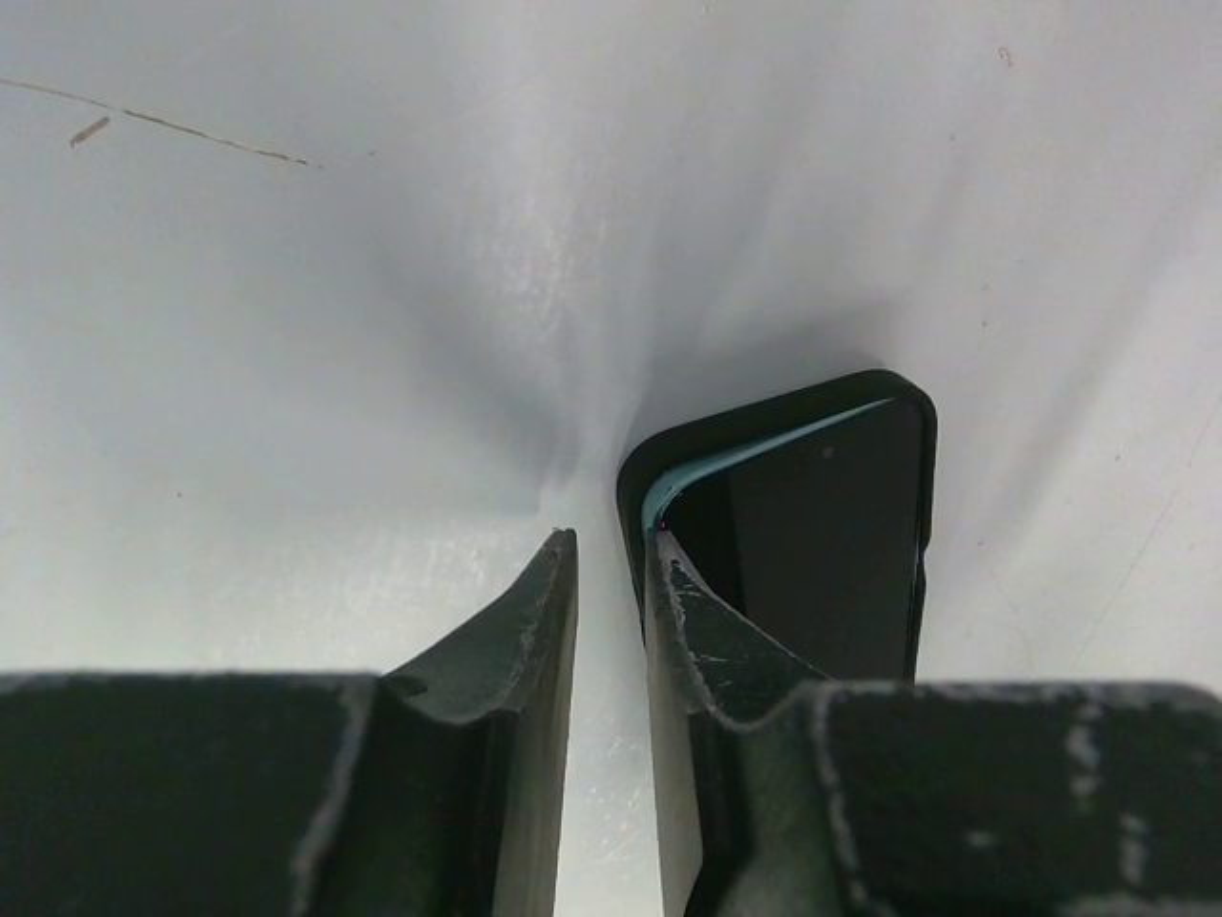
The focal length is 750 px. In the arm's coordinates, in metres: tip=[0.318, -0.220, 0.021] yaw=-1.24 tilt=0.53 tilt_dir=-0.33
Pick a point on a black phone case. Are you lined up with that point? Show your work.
Black phone case: pixel (701, 438)
Spot straight below the gripper: (585, 508)
Error right in the image ≈ 0.024 m
Error up in the image ≈ 0.015 m
Image right, in the arm's axes = (cos(yaw), sin(yaw)) = (cos(-1.24), sin(-1.24)) = (0.325, -0.946)
Image up, in the arm's axes = (-sin(yaw), cos(yaw)) = (0.946, 0.325)
Move = error right · image right + error up · image up = 0.024 · (0.325, -0.946) + 0.015 · (0.946, 0.325) = (0.022, -0.018) m
Target = tip + move = (0.318, -0.220) + (0.022, -0.018) = (0.340, -0.238) m
Distance to move = √(0.022² + (-0.018)²) = 0.028 m
Lined up (within 0.02 m)? 0.028 ≥ 0.02, so no
